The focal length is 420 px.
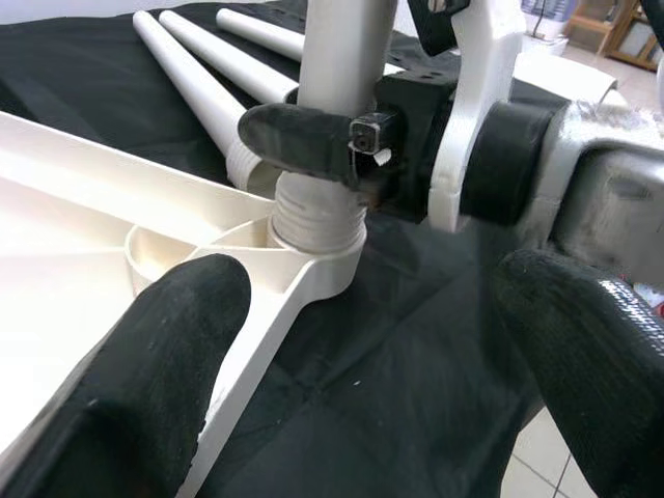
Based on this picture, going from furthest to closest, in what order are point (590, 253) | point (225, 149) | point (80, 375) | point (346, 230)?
point (225, 149) > point (346, 230) > point (590, 253) > point (80, 375)

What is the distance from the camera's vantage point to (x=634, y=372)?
61 mm

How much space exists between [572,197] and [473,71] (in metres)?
0.051

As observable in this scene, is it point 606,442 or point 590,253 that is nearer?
point 606,442

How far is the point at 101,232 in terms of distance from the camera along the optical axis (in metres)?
0.222

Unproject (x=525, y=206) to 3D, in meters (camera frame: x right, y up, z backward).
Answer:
(0.064, 0.014, -0.143)

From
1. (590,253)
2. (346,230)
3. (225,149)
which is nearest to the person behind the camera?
(590,253)

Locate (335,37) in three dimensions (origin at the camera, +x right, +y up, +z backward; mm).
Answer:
(0, 81, -163)

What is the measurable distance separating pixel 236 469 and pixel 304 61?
0.170 meters

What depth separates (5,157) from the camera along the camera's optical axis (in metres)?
0.265

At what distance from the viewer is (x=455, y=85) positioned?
0.148 m

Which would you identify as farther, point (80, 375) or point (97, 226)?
point (97, 226)

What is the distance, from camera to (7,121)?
0.257 m

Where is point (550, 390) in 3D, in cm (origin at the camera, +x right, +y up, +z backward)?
(4.0, -2.7, -7.9)

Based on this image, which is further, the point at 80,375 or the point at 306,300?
the point at 306,300

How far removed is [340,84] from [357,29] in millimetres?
21

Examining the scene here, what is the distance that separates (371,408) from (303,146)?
0.398 feet

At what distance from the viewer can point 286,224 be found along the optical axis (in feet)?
0.704

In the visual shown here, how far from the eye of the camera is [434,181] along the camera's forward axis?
5.75 inches

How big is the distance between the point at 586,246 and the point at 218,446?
0.508 ft

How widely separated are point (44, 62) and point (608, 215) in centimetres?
55.4

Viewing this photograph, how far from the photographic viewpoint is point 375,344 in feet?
0.730

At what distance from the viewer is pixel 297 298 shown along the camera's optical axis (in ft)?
0.699
